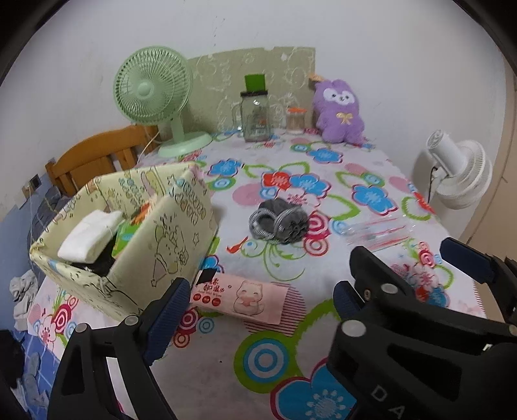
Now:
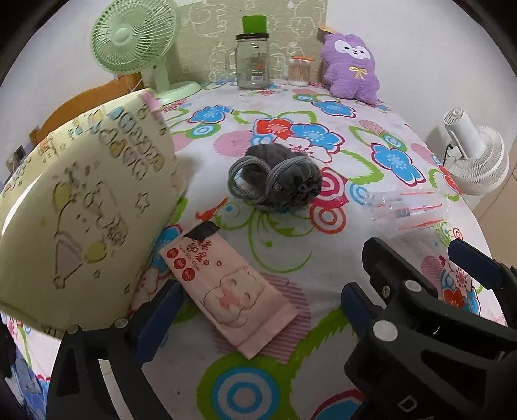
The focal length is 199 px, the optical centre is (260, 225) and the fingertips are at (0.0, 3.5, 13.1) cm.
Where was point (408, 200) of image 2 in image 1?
[375, 227]
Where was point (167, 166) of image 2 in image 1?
[207, 216]
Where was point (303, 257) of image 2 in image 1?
[300, 271]
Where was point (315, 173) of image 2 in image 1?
[304, 218]
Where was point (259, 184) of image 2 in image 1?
[269, 227]
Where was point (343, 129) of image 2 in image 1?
[330, 175]
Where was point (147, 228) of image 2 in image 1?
[197, 256]
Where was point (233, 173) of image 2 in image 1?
[252, 220]
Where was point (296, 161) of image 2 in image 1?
[291, 211]
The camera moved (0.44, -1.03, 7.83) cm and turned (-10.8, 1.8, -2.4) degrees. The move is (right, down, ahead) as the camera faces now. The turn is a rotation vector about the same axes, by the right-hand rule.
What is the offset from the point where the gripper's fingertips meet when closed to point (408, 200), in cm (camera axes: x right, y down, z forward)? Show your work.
Match in image 1: (375, 227)
Lens distortion: too large to triangulate
Estimated depth ≈ 13.4 cm
Right of the camera ≈ 12.5 cm
Down from the camera ≈ -2.2 cm
Offset = (right, down, depth) - fingertips = (12.5, -2.2, 13.4) - (0.0, 3.5, 13.1) = (12.5, -5.7, 0.3) cm
Would the fingertips close on that exact spot? no
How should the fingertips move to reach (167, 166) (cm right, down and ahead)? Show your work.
Match in image 1: (207, 216)
Lens distortion: too large to triangulate
Estimated depth ≈ 13.2 cm
Right of the camera ≈ -6.9 cm
Down from the camera ≈ -4.4 cm
Offset = (right, down, depth) - fingertips = (-6.9, -4.4, 13.2) - (0.0, 3.5, 13.1) = (-6.9, -7.9, 0.1) cm
Would the fingertips close on that exact spot? no
